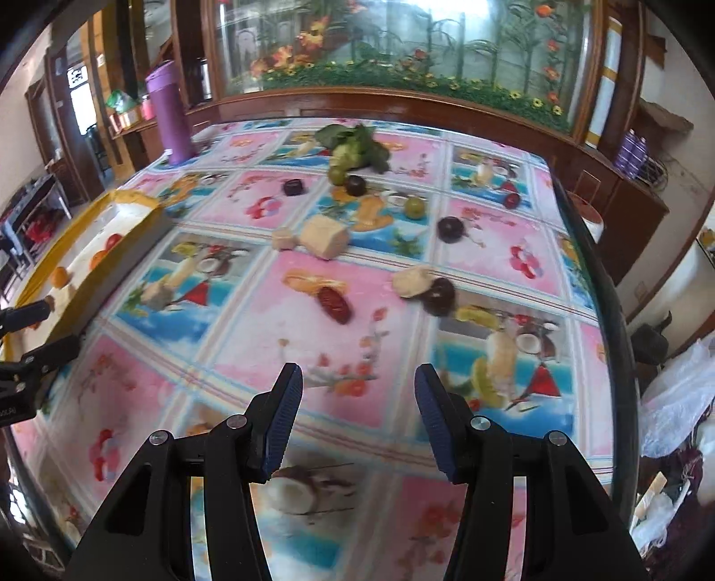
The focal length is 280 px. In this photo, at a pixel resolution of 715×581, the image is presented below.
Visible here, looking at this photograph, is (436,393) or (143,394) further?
(143,394)

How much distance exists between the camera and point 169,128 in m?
0.366

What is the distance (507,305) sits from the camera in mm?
208

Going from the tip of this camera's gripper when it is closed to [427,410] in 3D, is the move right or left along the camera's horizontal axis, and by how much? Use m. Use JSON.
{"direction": "right", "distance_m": 0.026}

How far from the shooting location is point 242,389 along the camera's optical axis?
16.5cm

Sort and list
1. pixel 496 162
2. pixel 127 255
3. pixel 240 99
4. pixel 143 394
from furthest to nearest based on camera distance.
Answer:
1. pixel 240 99
2. pixel 496 162
3. pixel 127 255
4. pixel 143 394

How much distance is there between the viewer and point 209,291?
21.6cm

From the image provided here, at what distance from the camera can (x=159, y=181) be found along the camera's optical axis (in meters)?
0.381

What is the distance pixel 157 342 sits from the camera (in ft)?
0.602

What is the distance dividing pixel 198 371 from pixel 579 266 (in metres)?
0.395

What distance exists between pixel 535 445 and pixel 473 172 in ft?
1.280

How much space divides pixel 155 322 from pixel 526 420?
30.4 centimetres

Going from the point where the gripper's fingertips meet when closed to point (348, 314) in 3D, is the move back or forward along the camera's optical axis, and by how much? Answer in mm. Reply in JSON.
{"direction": "forward", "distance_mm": 65}

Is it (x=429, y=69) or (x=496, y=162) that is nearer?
(x=496, y=162)

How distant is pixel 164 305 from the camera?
0.204m

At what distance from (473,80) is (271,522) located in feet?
4.562

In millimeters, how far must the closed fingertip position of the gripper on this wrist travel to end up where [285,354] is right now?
73

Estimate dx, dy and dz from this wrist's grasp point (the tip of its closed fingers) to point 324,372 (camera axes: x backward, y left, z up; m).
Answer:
(-0.046, 0.021, -0.012)

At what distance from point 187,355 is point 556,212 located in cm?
47.6

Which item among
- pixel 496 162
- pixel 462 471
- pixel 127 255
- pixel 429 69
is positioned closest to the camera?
pixel 462 471

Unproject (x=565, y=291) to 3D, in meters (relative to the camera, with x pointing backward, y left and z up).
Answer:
(-0.218, -0.212, 0.007)

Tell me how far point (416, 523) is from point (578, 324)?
217 millimetres

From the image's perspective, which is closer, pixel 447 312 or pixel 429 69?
pixel 447 312

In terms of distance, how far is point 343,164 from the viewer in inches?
12.81

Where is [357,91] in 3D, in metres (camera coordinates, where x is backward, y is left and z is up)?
(-0.935, -0.008, 0.885)

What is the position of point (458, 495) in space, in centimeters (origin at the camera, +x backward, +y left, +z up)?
(-12.2, -6.1, -11.6)

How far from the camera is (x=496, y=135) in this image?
90.5cm
